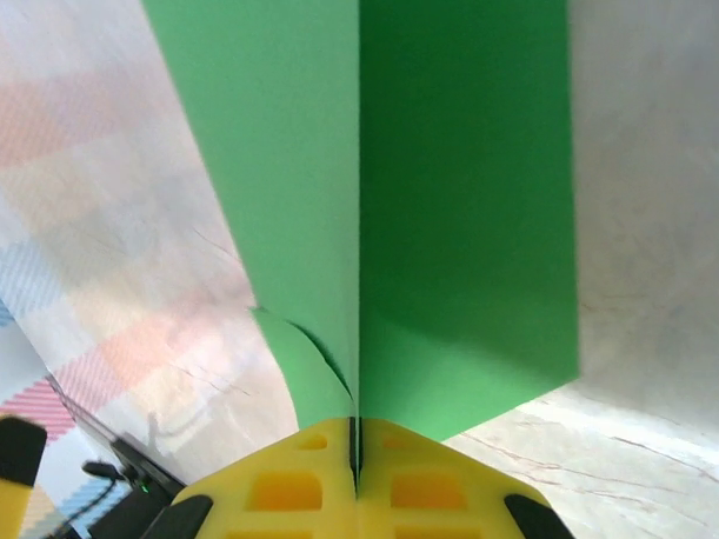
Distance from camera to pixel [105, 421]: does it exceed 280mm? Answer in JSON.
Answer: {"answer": true}
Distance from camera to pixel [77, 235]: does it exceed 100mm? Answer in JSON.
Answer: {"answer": true}
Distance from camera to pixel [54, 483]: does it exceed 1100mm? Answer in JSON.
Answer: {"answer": false}
